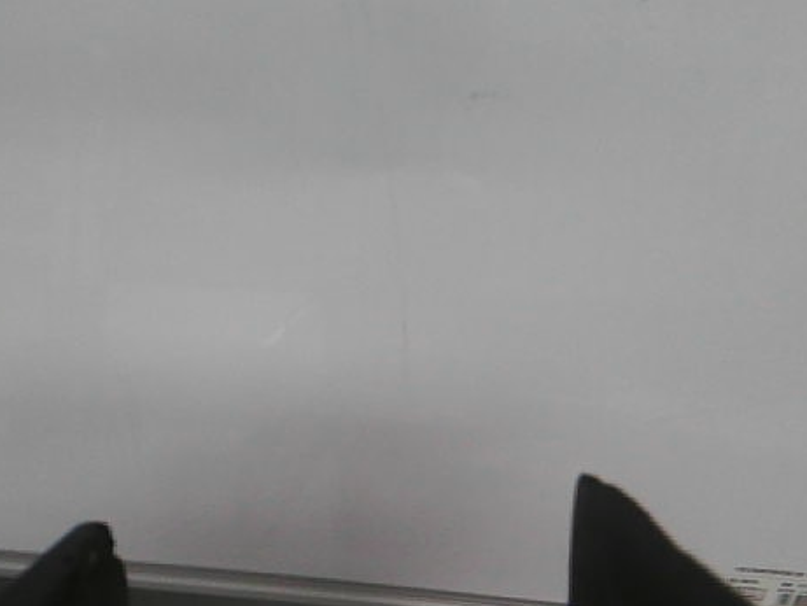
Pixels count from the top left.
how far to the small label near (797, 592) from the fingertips 35 cm
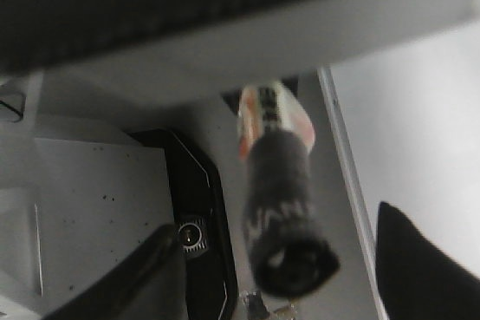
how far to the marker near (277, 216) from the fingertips 1 cm
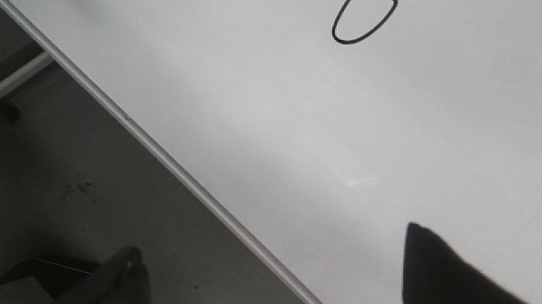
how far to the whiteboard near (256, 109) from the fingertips 30 cm
